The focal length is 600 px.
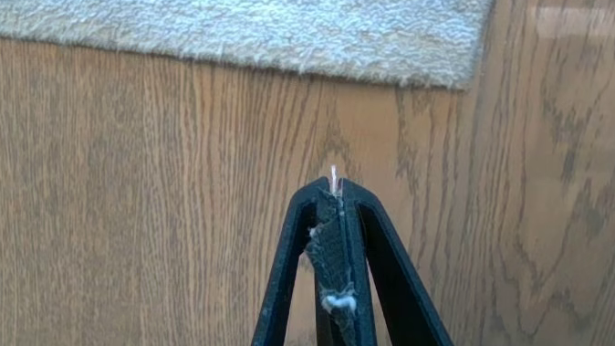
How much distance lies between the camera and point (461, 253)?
482mm

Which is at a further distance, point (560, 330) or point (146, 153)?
point (560, 330)

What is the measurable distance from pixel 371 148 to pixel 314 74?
70 mm

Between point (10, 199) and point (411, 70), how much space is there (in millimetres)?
323

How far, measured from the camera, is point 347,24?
394mm

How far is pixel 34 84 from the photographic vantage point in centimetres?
43.4

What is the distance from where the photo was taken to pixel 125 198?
1.520 ft

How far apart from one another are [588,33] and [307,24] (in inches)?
7.76

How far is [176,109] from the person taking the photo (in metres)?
0.441

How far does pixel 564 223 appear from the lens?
1.558 feet

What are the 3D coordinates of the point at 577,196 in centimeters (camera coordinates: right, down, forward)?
(20.8, 1.9, 46.8)

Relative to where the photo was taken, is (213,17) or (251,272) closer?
(213,17)

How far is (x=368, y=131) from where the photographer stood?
449 mm

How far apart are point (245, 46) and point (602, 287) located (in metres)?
0.349

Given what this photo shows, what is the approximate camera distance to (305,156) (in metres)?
0.455

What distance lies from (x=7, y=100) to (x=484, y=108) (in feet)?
1.153

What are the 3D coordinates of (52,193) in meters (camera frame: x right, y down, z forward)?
(-0.202, 0.017, 0.462)

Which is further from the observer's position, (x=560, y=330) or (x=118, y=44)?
(x=560, y=330)

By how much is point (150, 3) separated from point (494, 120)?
10.11 inches

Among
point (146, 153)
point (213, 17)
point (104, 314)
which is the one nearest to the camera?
point (213, 17)

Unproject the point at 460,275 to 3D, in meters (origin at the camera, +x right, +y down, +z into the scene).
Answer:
(0.125, 0.085, 0.489)

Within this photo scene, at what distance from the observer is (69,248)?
1.566ft

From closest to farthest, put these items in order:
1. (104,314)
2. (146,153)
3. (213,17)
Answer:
(213,17), (146,153), (104,314)
